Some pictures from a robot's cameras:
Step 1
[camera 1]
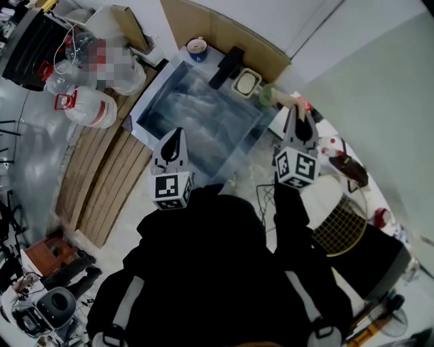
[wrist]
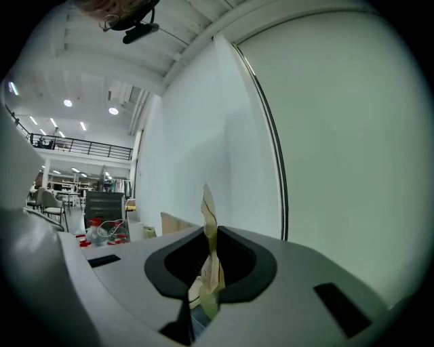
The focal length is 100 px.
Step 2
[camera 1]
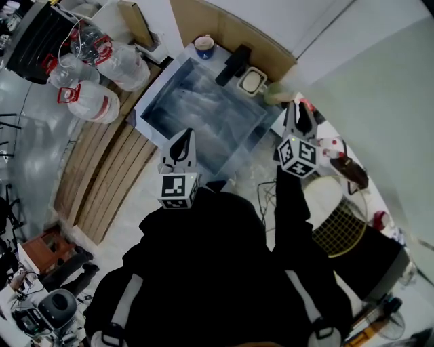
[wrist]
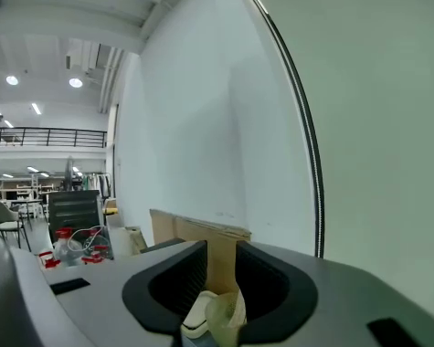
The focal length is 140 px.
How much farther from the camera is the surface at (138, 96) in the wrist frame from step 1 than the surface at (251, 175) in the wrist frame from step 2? 105 inches
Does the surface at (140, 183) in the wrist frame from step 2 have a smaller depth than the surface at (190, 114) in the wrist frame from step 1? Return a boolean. False
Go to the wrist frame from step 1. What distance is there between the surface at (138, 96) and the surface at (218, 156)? About 200 inches
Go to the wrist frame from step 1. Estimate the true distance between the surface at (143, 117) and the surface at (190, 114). About 202 inches
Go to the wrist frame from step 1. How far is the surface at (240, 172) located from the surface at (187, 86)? About 36 inches
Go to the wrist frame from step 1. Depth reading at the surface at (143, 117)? About 150 inches
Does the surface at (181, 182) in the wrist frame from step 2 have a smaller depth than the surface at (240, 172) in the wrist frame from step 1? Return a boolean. False
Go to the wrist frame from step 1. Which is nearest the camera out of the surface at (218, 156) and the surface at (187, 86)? The surface at (218, 156)
